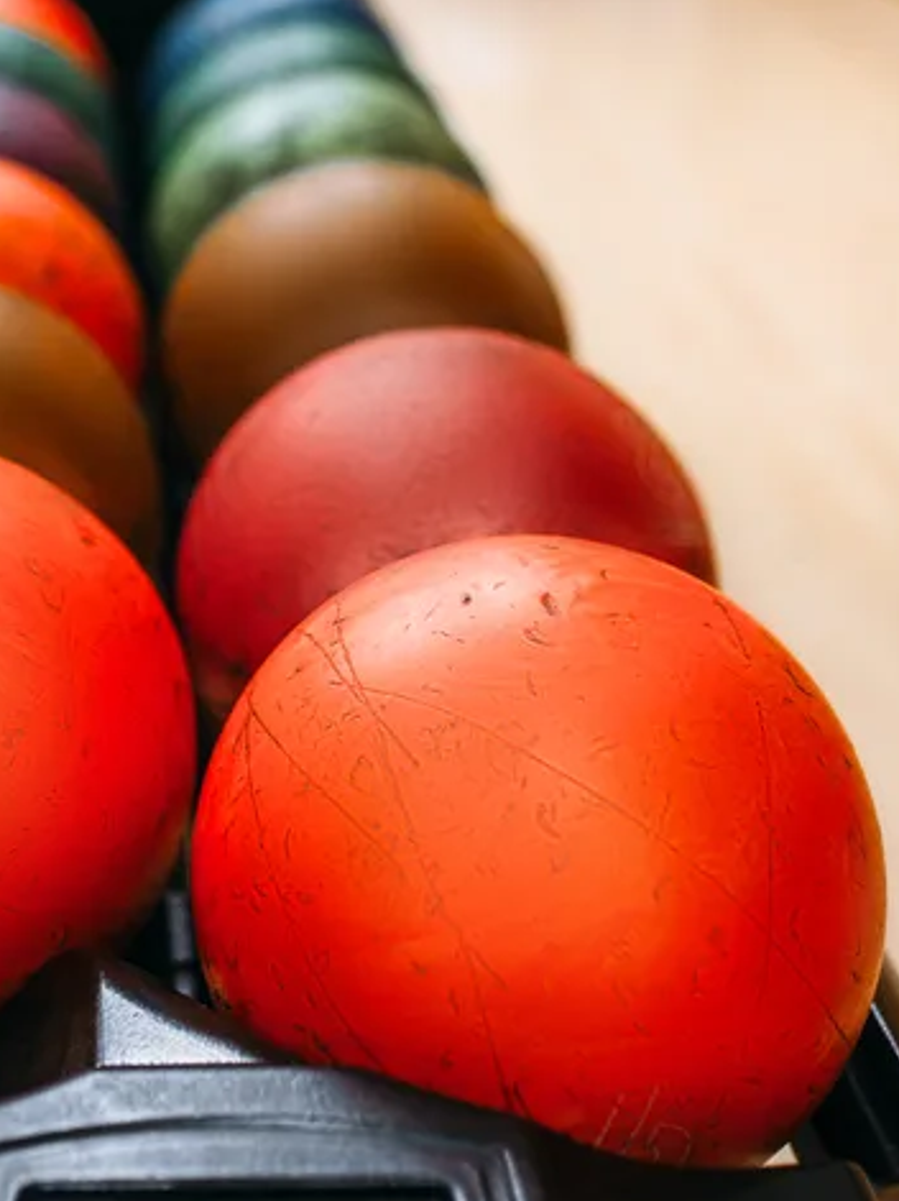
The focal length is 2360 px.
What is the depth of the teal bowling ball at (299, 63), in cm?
182.2
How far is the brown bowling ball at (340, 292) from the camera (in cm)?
136.3
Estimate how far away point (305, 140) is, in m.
1.62
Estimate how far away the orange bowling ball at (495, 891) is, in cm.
74.1
